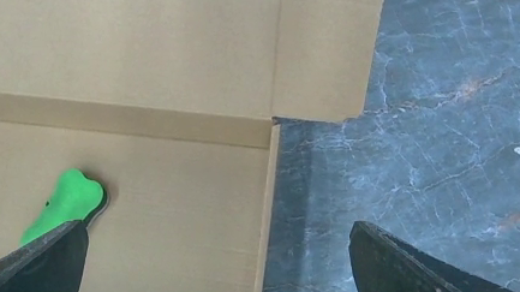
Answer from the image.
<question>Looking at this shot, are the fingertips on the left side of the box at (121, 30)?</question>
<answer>Nope</answer>
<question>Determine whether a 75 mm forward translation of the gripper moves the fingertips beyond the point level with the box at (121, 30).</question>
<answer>Nope</answer>
